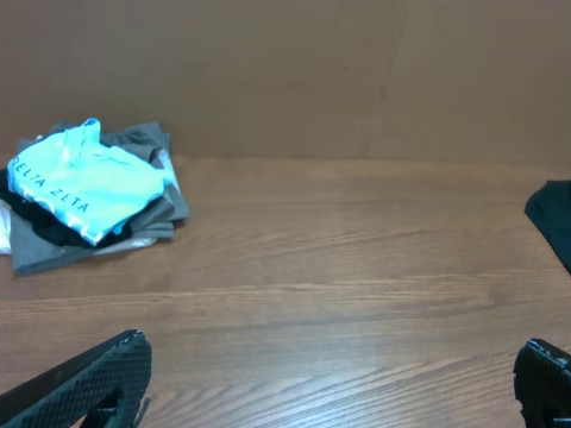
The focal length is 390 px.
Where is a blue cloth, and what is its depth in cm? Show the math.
Location: (85, 178)
Endpoints: (56, 216), (109, 147)
Size in pixels = √((109 − 56)² + (216 − 147)²) = 87 px
Physical size ≈ 14.4 cm
Depth = focal length × physical size ÷ size in pixels = 390 × 14.4 ÷ 87 = 64.6 cm
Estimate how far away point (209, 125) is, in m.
0.83
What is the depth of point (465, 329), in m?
0.66
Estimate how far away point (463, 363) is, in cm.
61.3
